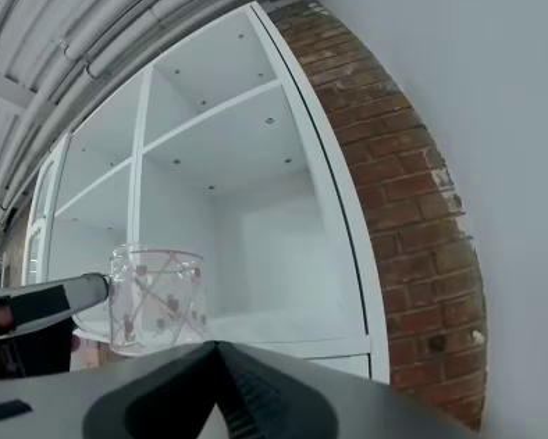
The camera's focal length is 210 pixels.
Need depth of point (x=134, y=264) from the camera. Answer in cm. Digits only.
13.3
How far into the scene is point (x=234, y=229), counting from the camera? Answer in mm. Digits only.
500
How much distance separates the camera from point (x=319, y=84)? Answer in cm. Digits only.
63.9
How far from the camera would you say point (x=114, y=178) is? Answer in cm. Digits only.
35.1
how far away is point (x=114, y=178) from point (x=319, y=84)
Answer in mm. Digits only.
656
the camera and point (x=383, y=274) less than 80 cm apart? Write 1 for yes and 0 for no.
1
